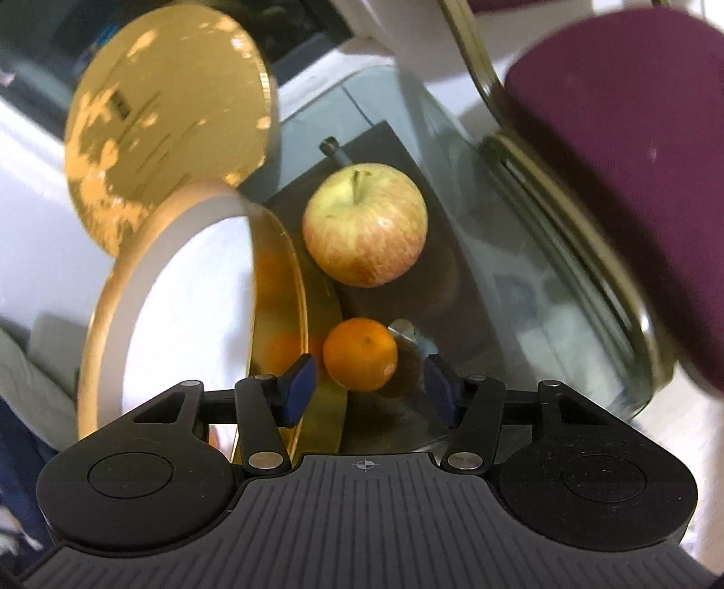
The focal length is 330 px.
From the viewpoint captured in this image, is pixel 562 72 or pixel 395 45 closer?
pixel 562 72

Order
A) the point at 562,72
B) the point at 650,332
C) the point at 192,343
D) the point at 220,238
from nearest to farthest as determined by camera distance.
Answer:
the point at 650,332 < the point at 562,72 < the point at 192,343 < the point at 220,238

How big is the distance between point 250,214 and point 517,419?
18.9cm

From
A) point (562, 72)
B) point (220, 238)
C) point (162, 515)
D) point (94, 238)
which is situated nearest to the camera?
point (162, 515)

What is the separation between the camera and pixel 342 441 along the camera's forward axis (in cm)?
21.2

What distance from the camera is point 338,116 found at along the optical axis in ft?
1.292

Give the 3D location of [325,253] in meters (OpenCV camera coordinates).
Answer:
(-0.025, -0.018, 0.193)

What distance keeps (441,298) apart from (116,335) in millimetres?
418

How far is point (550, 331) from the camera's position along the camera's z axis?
0.637 ft

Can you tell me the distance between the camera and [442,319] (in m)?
0.229

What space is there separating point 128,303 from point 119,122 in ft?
0.804

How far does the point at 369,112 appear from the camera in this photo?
373mm

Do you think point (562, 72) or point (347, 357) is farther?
point (562, 72)

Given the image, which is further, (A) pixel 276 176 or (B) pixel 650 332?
(A) pixel 276 176

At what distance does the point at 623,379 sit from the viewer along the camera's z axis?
162 millimetres

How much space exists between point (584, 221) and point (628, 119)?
9.6 cm

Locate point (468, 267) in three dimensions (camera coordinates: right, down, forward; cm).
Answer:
(7.2, -1.2, 23.9)

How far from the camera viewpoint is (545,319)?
0.652 ft

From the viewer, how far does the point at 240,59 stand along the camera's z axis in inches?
11.51

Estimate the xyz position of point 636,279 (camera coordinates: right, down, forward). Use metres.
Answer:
(0.182, -0.003, 0.177)

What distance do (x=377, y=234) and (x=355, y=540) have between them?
0.155 meters

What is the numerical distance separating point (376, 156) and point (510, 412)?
30.6 centimetres

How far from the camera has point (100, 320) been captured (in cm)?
34.1
